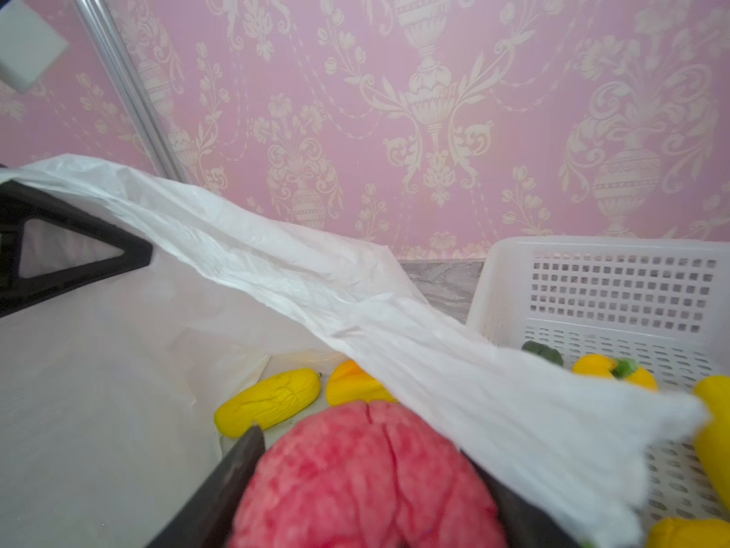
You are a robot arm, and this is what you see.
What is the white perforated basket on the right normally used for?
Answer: It is normally used for holding and storing things.
Tell me the distance from the viewpoint to the pink-red fruit at (x=362, y=478). No need to be exact. Say it as you would aloud.
Answer: Six centimetres.
Estimate depth: the point at (x=466, y=218). No need to be exact. Say it as you would aloud.
Answer: Fifty-seven centimetres.
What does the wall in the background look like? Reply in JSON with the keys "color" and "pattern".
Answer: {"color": "pink", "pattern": "pale ornate urns and flowers"}
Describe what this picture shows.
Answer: A bumpy pinkish-red object is held up close in front of an open white plastic bag with yellow and orange items in it, beside a white perforated basket holding more produce-like items, with patterned pink wallpaper behind.
